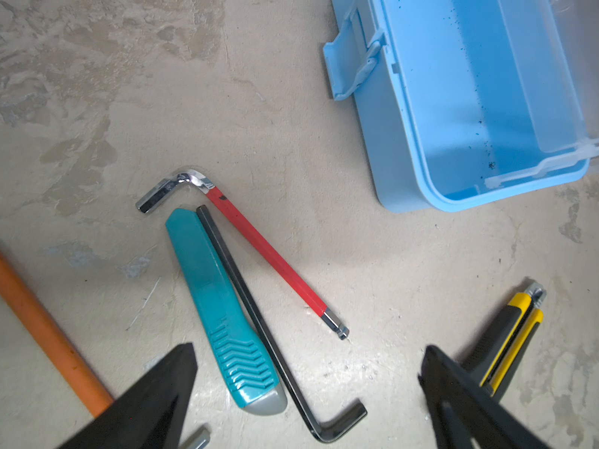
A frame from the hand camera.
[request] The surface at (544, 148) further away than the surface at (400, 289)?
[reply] No
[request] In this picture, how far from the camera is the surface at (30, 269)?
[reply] 180 millimetres
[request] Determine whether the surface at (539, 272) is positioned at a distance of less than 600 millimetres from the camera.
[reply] Yes
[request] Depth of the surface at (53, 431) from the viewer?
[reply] 174 millimetres
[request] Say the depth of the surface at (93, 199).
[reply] 190 millimetres
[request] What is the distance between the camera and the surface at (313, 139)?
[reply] 223 millimetres
